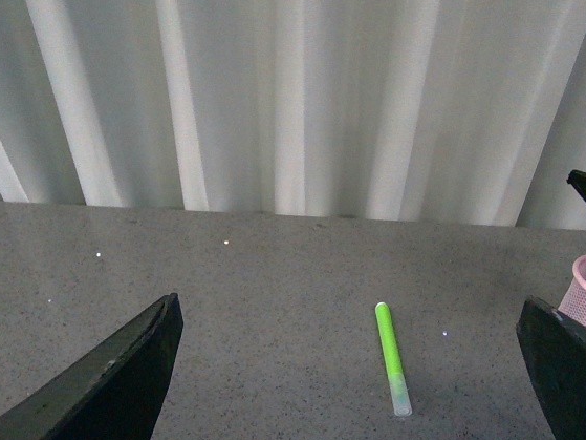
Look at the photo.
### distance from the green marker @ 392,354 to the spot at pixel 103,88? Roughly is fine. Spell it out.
Fifty-one centimetres

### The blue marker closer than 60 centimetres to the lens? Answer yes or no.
Not in this picture

